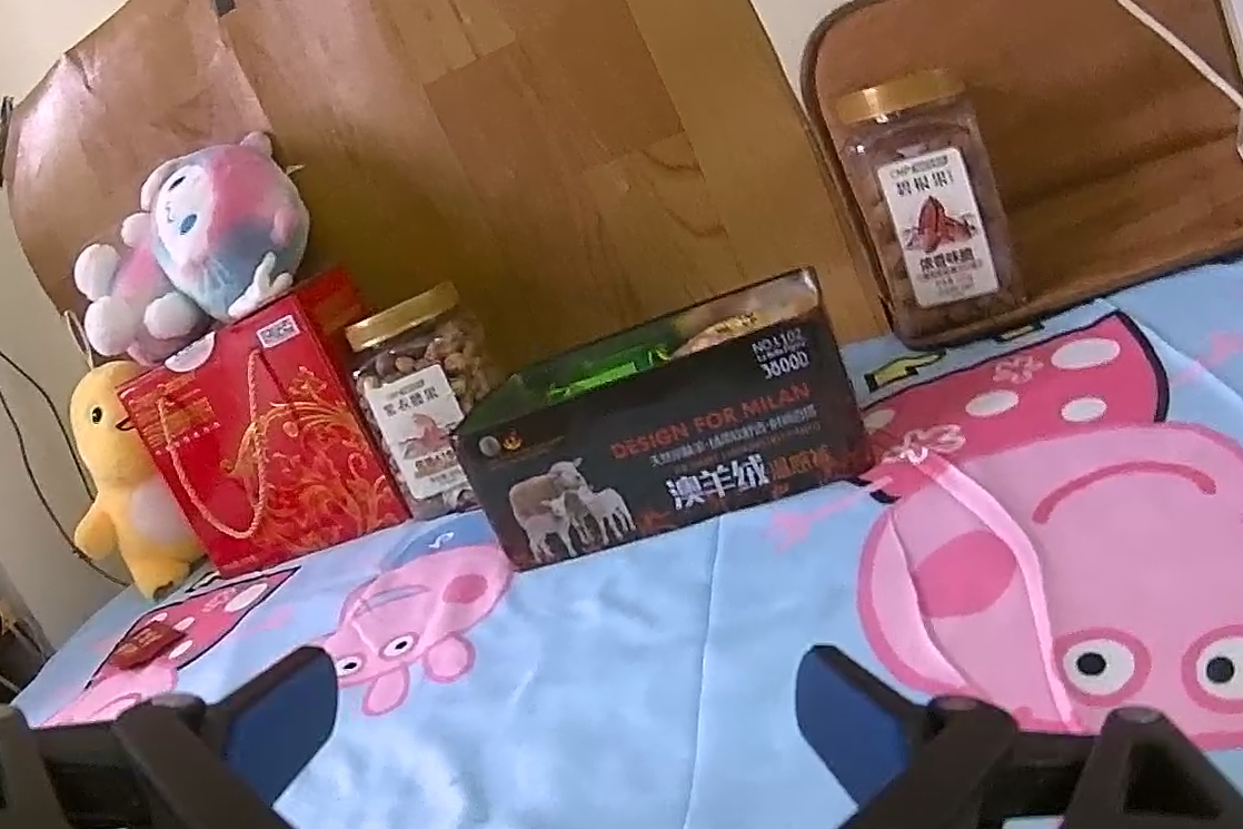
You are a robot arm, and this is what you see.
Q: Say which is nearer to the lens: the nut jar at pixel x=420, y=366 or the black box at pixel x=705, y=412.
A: the black box
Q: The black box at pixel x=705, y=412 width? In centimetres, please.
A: approximately 19.6 centimeters
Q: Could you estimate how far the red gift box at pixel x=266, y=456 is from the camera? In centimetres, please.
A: approximately 62.3 centimeters
